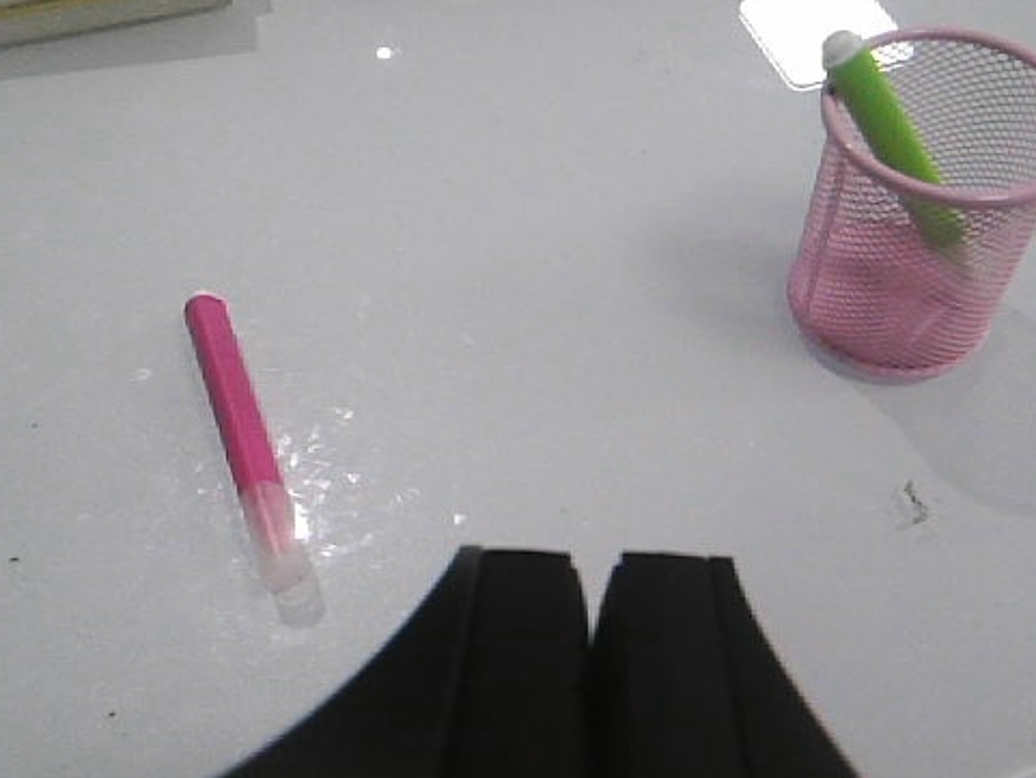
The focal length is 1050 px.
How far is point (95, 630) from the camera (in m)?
0.345
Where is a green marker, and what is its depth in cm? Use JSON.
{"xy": [869, 98], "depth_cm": 35.3}
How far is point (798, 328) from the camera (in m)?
0.421
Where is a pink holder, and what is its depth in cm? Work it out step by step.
Location: (903, 302)
Edge pixels: (829, 348), (1003, 42)
Apparent size = √((1003 − 829)² + (348 − 42)²) = 352 px
Actual size ≈ 12.3 cm
Distance = focal length × actual size / apparent size = 1050 × 12.3 / 352 = 36.7 cm
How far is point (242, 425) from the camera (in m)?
0.376
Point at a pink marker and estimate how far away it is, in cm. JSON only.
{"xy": [281, 557], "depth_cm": 35.9}
